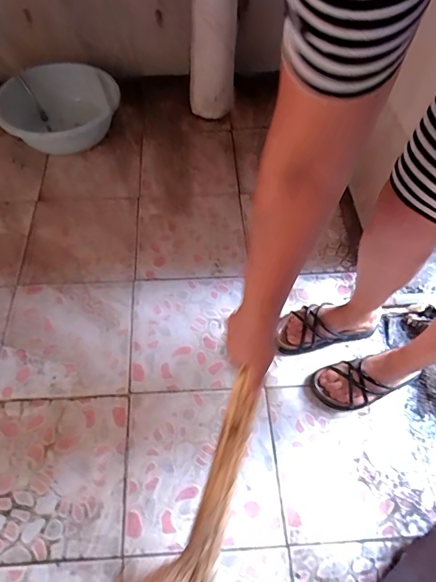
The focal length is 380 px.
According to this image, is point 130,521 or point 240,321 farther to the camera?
point 130,521

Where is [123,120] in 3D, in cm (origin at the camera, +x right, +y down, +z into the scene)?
(-31.7, -56.9, 129.1)

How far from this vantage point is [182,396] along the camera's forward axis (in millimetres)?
820

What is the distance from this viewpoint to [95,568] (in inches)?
25.67

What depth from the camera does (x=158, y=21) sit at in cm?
129.5

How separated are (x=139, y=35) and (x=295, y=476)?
1404 millimetres

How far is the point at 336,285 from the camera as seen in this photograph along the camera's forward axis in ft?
3.25

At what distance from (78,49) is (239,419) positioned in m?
1.32

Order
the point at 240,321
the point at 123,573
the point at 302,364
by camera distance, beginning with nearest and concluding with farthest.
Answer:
the point at 240,321 → the point at 123,573 → the point at 302,364

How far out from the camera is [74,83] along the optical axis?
4.174 ft

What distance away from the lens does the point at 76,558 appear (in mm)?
660

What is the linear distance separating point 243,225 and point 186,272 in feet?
0.75

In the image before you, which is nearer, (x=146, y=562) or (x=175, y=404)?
(x=146, y=562)

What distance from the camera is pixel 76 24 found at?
4.116 feet

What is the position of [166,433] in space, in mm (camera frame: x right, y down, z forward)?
(-106, 294, 779)

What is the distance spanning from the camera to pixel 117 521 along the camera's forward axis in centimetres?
69.4

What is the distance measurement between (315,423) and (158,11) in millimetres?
1346

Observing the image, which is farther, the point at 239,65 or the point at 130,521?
the point at 239,65

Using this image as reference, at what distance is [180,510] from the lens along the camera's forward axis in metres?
0.70

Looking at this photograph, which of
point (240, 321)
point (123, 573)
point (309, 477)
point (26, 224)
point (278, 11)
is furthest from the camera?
point (278, 11)

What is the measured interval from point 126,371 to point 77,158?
74.1 cm

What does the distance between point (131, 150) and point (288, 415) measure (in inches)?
36.76

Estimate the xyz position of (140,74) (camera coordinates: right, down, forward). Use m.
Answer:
(-0.270, -0.745, 1.339)
